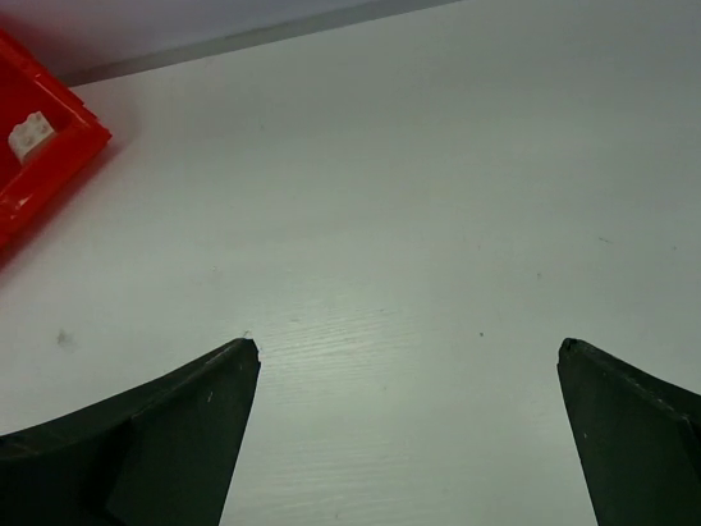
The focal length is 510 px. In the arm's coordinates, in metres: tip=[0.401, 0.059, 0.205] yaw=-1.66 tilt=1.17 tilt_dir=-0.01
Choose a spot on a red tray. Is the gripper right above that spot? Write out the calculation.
Red tray: at (32, 182)
Going straight down, the gripper lands at: (460, 400)
Error right in the image ≈ -0.350 m
Error up in the image ≈ 0.179 m
Image right, in the arm's axes = (cos(yaw), sin(yaw)) = (cos(-1.66), sin(-1.66)) = (-0.089, -0.996)
Image up, in the arm's axes = (-sin(yaw), cos(yaw)) = (0.996, -0.089)
Move = error right · image right + error up · image up = -0.350 · (-0.089, -0.996) + 0.179 · (0.996, -0.089) = (0.209, 0.333) m
Goal = tip + move = (0.401, 0.059) + (0.209, 0.333) = (0.610, 0.392) m
Length of the move = √(0.209² + 0.333²) = 0.393 m
Lined up (within 0.02 m)? 0.393 ≥ 0.02, so no
